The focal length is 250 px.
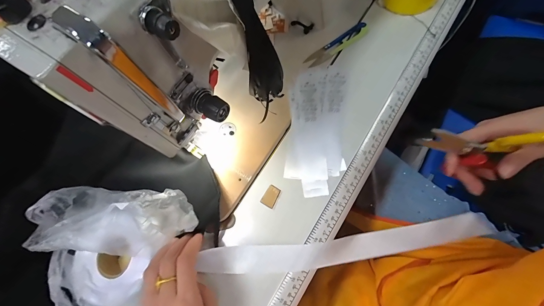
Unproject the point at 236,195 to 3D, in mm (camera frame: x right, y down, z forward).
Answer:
(-46, 55, 328)

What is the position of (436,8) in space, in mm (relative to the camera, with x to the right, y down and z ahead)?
(252, -222, 378)

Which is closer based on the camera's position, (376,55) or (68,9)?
(68,9)

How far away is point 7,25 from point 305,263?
31.4cm

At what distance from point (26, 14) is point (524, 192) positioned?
0.72 m

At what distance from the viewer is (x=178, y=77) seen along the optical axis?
0.683 feet

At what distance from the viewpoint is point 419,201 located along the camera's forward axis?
0.43 metres

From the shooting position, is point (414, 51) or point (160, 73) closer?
point (160, 73)

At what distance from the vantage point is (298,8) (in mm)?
374

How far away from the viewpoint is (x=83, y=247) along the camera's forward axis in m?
0.23

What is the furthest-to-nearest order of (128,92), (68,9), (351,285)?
(351,285), (128,92), (68,9)

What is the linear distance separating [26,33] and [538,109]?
459 mm

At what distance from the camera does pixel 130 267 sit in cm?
28.2

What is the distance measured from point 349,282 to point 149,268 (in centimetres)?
33.2

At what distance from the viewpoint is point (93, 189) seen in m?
0.29

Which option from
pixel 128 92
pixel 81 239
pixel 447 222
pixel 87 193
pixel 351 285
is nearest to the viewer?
pixel 128 92

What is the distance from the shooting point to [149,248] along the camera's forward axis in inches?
10.64

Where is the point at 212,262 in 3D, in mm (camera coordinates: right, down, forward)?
(-66, 121, 279)

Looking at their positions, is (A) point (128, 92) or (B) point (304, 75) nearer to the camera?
(A) point (128, 92)

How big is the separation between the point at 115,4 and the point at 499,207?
66.2 centimetres

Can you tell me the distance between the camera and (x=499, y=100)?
0.57 m

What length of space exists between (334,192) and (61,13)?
28.6cm

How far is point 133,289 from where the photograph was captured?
10.49 inches
